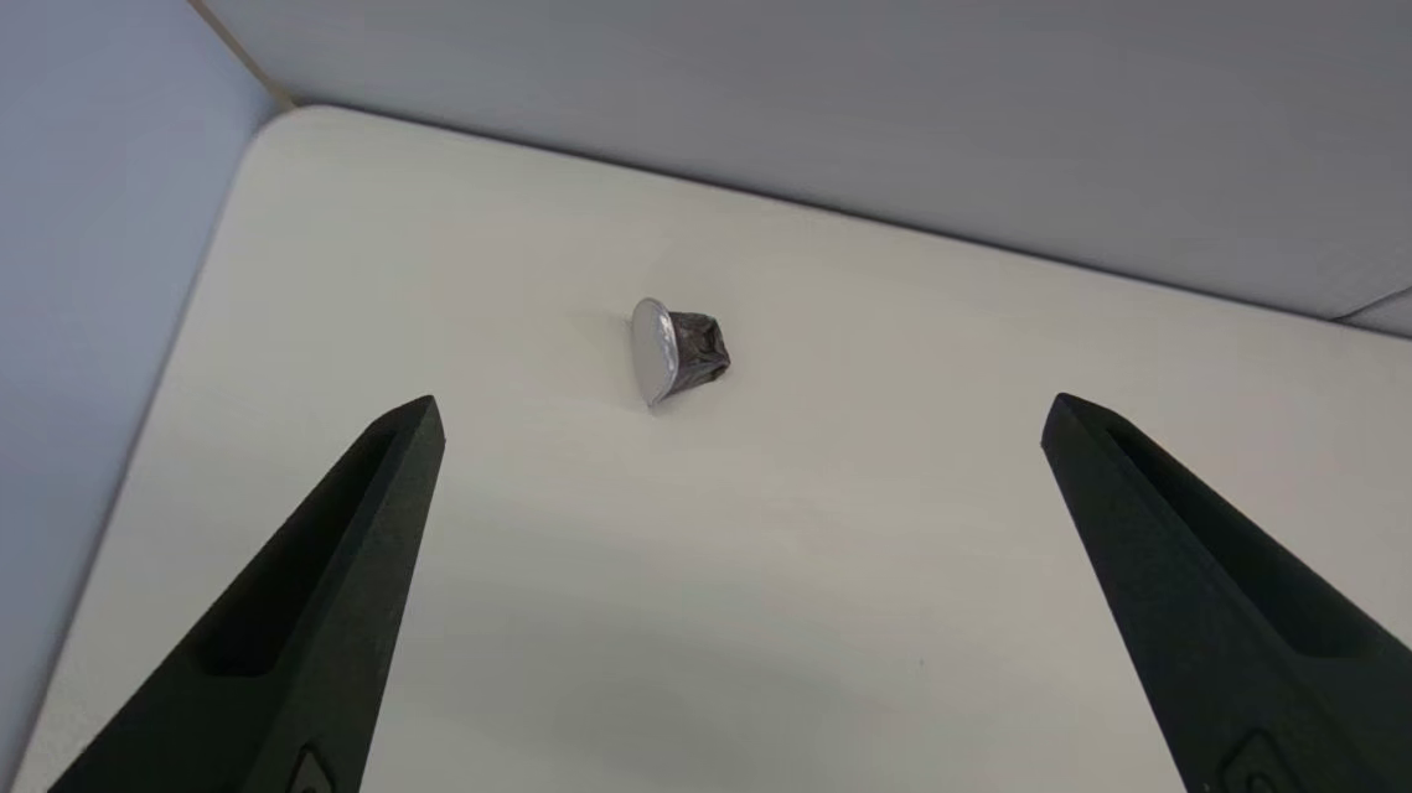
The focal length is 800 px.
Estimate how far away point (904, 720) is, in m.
0.264
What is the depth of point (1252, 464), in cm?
27.6
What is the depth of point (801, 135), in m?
0.258
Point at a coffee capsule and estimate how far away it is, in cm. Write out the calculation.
Pixel: (677, 348)
Edge pixels: (658, 301), (690, 390)
Size in the image = √((690 − 658)² + (390 − 301)²) = 95 px
True size ≈ 3.1 cm
Depth = focal length × true size ÷ size in the image = 800 × 3.1 ÷ 95 = 26.1 cm
